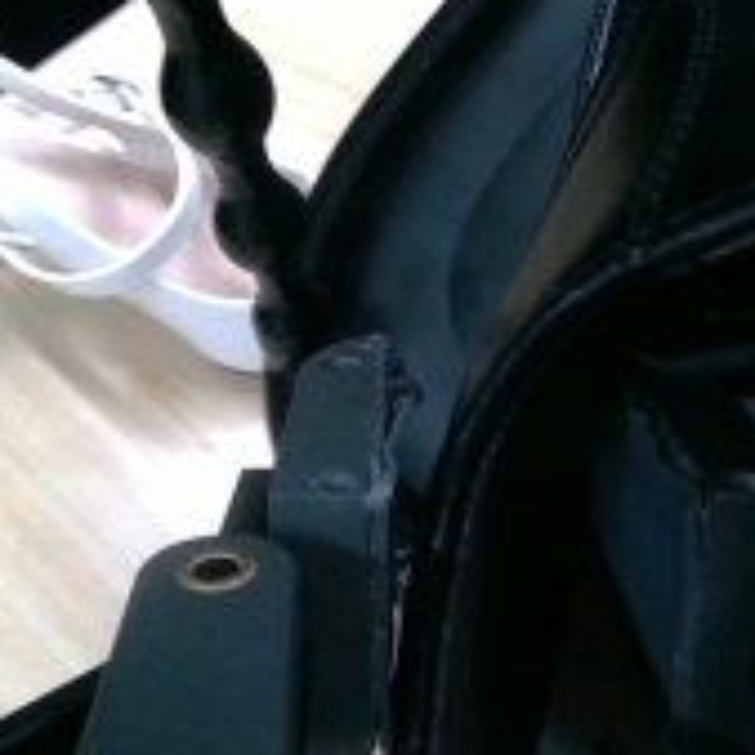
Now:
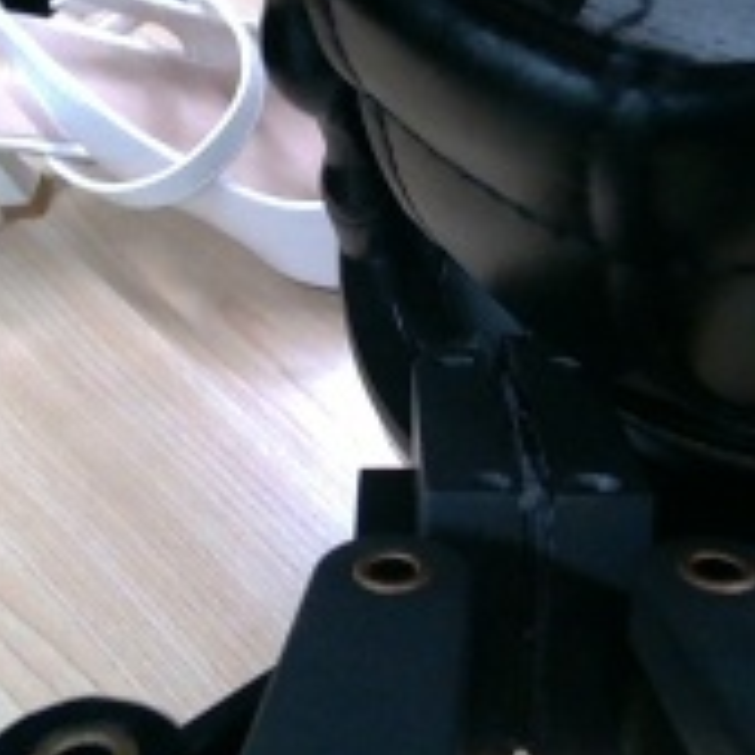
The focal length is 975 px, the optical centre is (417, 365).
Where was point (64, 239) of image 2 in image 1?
[2, 312]
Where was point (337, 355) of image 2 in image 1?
[253, 432]
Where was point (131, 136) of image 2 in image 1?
[75, 231]
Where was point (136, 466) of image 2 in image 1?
[63, 527]
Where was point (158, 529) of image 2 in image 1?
[82, 585]
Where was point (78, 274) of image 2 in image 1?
[13, 346]
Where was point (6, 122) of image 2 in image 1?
out of view
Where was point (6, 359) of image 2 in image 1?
out of view
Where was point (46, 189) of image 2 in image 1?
out of view
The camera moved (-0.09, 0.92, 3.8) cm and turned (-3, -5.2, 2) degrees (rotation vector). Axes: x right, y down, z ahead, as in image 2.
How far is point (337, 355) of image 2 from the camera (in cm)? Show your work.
Match in image 1: (253, 432)
Lens distortion: small
Without the rotation = (253, 432) rotated by (3, 5.2, -2) degrees = (345, 384)
Disparity in y = 384 − 355 = 29 px
Pixels from centre = 384 − 365 = 19 px
Depth = (focal length × move down − pixels from centre × move ahead) ÷ disparity = (975 × 0.92 − 19 × 3.8) ÷ 29 = (897 − 72.2) ÷ 29 = 824.8 ÷ 29 = 28.4 cm
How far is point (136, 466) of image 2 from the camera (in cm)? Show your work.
Match in image 1: (63, 527)
Lens distortion: small
Without the rotation = (63, 527) rotated by (3, 5.2, -2) degrees = (167, 481)
Disparity in x = 167 − 136 = 31 px
Pixels from centre = 167 − 417 = -250 px
Depth = (focal length × move right − pixels from centre × move ahead) ÷ disparity = (975 × (-0.09) − (-250) × 3.8) ÷ 31 = (-87.75 − (-950)) ÷ 31 = 862.25 ÷ 31 = 27.8 cm
